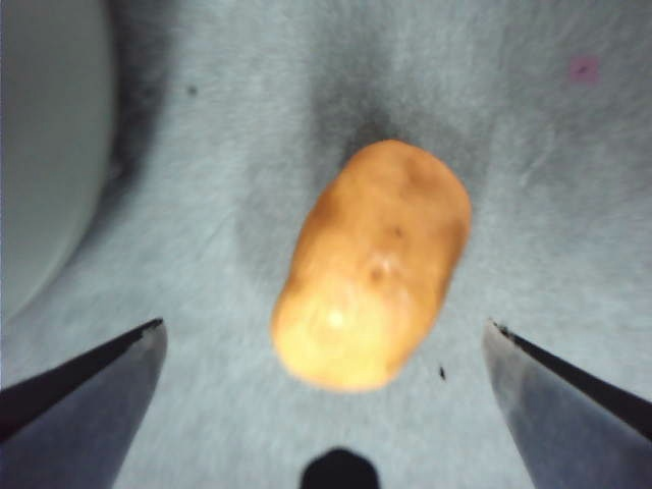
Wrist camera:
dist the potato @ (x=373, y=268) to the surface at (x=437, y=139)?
7.3 centimeters
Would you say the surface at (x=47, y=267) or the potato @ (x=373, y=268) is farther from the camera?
the surface at (x=47, y=267)
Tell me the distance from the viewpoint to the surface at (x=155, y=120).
21.5 centimeters
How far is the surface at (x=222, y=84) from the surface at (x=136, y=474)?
20.7 centimeters
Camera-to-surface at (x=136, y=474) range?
24.7 centimeters
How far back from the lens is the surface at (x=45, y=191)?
16.6 centimeters
